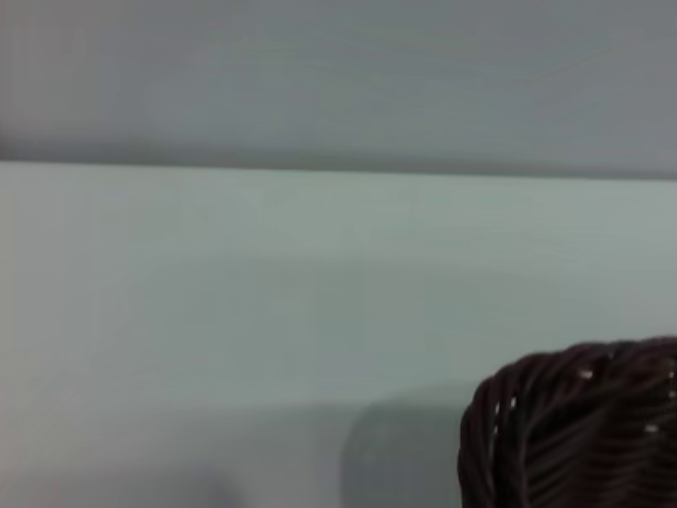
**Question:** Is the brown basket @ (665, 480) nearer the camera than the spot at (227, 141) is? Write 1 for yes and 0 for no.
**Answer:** 1

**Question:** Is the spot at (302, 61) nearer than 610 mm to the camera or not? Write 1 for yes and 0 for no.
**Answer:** 1

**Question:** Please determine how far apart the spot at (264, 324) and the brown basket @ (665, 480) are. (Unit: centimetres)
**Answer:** I'd say 14.7 cm.

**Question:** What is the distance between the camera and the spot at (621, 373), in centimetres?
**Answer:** The camera is 28.4 cm from the spot at (621, 373).

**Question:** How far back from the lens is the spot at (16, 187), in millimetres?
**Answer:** Roughly 400 mm from the viewpoint.

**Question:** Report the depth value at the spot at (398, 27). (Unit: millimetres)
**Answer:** The depth is 414 mm.

